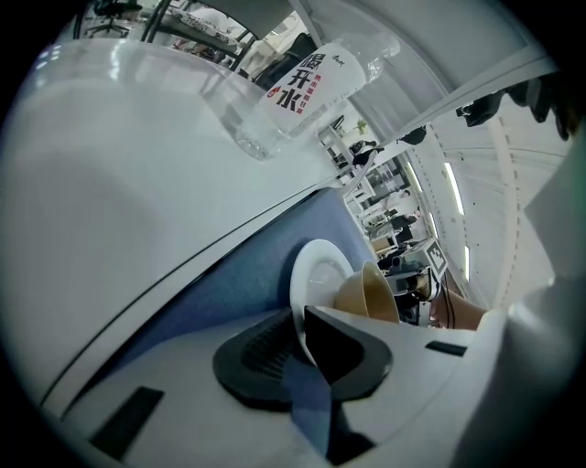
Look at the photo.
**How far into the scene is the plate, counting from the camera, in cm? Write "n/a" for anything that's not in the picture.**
About 15.2 cm.

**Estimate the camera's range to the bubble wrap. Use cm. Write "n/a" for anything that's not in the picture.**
n/a

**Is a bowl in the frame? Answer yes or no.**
Yes.

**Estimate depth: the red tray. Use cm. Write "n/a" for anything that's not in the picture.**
n/a

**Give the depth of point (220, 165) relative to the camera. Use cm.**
About 11.9 cm.

